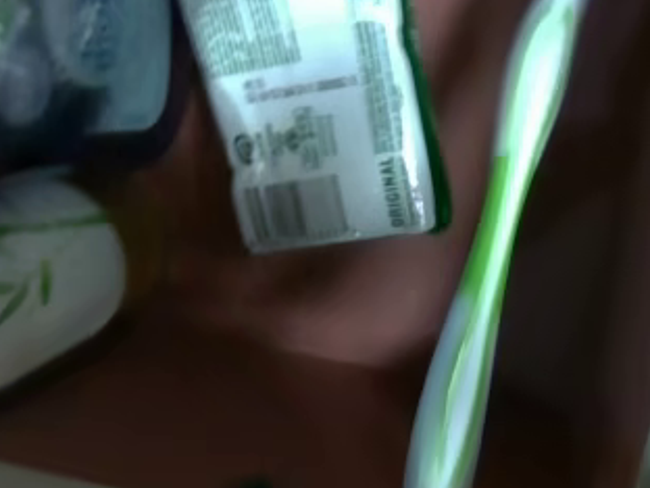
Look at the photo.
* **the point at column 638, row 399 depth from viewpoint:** 12.0 centimeters
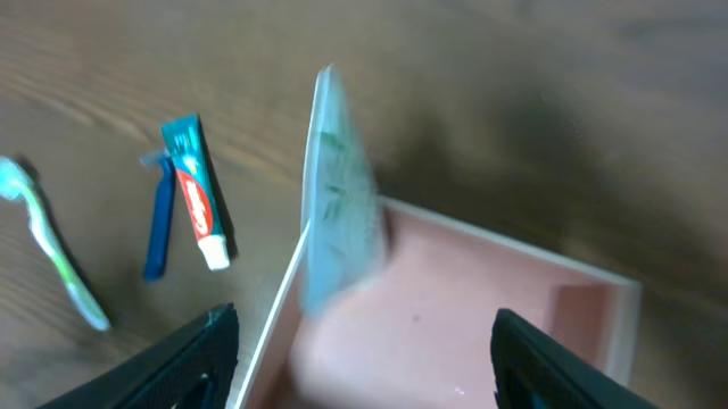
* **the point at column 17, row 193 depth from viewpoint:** 33.1 centimeters
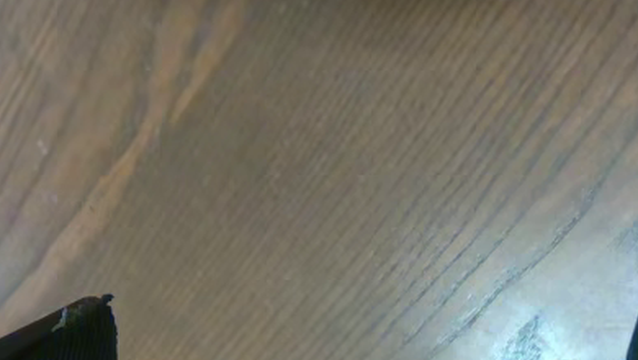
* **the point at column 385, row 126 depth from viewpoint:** 22.7 centimeters
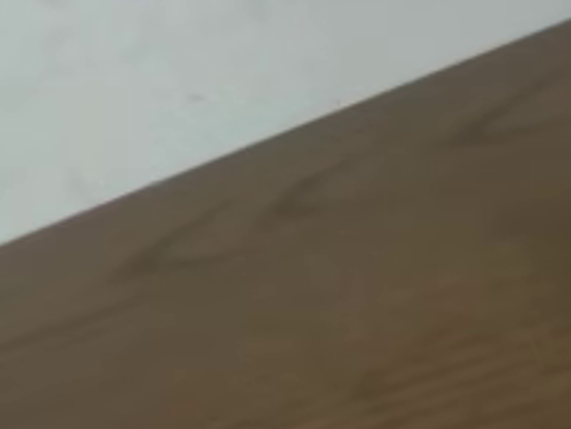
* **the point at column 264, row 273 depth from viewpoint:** 48.9 centimeters
